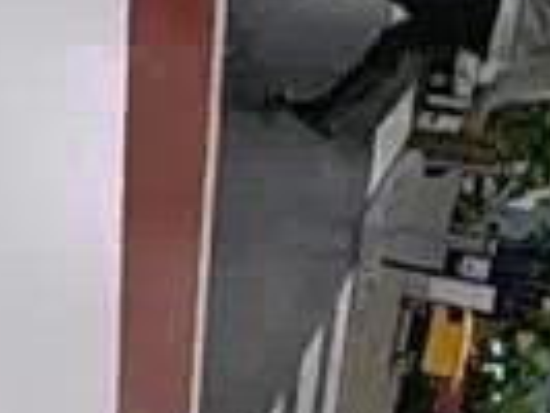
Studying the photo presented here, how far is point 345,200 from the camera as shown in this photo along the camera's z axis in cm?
602.0

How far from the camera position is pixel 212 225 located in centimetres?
339.1

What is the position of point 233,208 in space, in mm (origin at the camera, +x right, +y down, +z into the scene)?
(-177, 8, 3595)

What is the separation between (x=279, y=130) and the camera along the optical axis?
4.10 m

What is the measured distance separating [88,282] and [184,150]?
253.7cm

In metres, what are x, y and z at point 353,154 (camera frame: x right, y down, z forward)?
(0.485, -0.337, 5.977)

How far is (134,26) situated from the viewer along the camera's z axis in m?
2.40

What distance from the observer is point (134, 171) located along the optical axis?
256.0 centimetres

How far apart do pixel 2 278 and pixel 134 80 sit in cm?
217.6

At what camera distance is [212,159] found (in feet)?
10.62

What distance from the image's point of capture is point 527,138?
918.5 cm

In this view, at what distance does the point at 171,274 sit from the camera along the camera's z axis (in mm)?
3032

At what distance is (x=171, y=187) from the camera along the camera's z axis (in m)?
2.88

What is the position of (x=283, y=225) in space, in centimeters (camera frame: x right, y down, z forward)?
(2.3, 9.1, 445.6)

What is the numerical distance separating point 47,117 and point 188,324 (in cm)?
300.3
